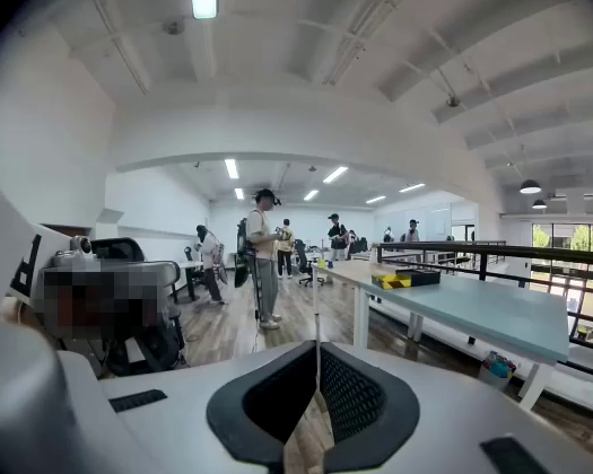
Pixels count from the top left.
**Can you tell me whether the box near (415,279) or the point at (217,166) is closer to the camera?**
box near (415,279)

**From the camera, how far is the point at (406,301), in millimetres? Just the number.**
716

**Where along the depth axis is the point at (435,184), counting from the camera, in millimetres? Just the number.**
2698

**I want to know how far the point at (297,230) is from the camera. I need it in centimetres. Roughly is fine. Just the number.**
587

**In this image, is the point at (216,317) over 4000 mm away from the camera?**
No.

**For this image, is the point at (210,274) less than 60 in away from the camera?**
No.

